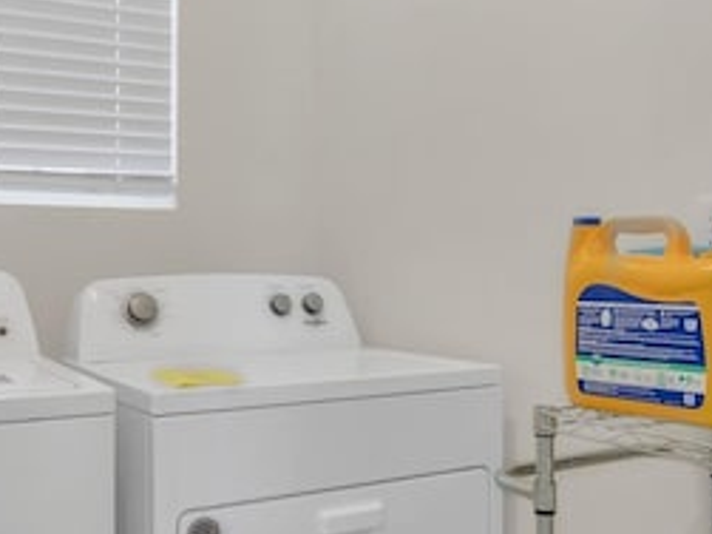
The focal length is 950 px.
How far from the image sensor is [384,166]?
7.00 ft

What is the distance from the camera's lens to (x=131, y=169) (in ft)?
7.11

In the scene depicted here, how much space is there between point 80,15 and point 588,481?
56.9 inches

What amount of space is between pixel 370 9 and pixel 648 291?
124 cm

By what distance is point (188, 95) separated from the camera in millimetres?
2224

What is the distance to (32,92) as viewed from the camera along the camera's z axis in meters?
2.04

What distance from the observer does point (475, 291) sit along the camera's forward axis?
1893 mm

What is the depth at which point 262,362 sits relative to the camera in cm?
176

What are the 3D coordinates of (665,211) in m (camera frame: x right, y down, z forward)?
(0.49, -0.09, 1.54)

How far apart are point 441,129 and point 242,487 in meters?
0.92

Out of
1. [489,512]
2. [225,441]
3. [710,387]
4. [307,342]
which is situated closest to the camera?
[710,387]

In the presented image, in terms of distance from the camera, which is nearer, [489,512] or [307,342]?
[489,512]

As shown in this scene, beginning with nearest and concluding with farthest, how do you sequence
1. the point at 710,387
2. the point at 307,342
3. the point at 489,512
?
the point at 710,387
the point at 489,512
the point at 307,342

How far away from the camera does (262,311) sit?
1.96 meters

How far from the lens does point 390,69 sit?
211cm

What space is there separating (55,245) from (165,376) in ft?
2.27

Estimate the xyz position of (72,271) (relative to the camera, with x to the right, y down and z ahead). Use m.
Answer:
(-0.63, 0.01, 2.07)

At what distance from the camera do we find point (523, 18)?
180cm

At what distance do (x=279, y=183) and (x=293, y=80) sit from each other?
0.26 m

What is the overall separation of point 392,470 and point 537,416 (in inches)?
14.1

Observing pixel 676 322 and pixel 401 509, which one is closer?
pixel 676 322

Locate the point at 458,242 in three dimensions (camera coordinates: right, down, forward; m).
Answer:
(0.20, -0.05, 1.93)

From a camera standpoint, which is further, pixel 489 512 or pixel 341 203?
pixel 341 203
